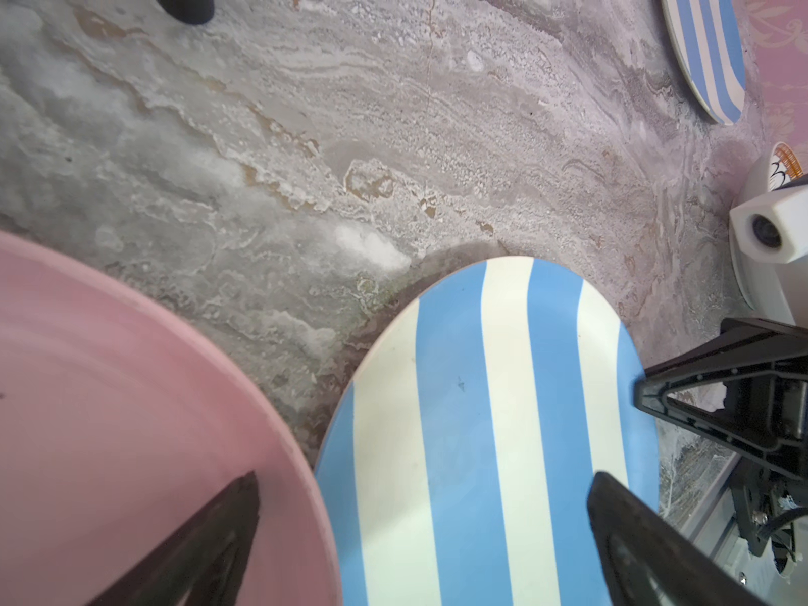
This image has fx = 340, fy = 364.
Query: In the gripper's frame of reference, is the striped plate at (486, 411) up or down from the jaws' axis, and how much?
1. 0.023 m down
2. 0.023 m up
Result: 1
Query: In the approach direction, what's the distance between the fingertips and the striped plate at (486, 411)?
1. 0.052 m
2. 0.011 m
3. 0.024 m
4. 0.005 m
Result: 1
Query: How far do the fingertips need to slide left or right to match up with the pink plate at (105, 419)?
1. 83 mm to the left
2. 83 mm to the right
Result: 1
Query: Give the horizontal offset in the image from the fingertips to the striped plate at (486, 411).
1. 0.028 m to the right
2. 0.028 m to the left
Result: 1
